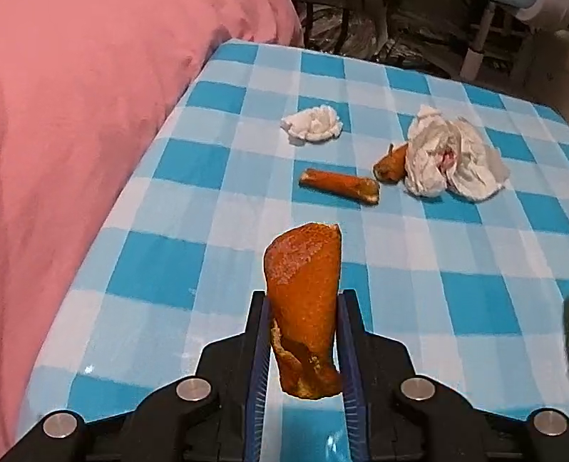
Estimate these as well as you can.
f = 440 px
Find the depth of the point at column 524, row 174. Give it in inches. 16.3 in.
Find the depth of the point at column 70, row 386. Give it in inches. 8.1 in.
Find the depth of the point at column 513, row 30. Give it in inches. 56.1 in.
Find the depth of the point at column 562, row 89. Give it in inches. 40.2 in.
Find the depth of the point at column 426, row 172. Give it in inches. 13.9 in.
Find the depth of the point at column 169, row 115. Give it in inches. 16.1 in.
